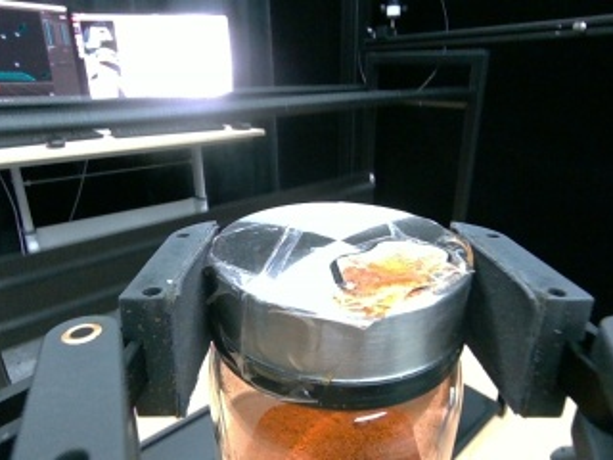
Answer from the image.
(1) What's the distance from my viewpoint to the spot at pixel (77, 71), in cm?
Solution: The spot at pixel (77, 71) sits about 178.2 cm away.
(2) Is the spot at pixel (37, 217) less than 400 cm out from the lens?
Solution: Yes
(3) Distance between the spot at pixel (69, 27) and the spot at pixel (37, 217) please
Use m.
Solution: roughly 0.825 m
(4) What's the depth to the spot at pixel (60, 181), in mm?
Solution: I'd say 1770 mm.
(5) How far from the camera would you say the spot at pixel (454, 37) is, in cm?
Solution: 116.8 cm or so.
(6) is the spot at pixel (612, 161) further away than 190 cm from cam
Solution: No
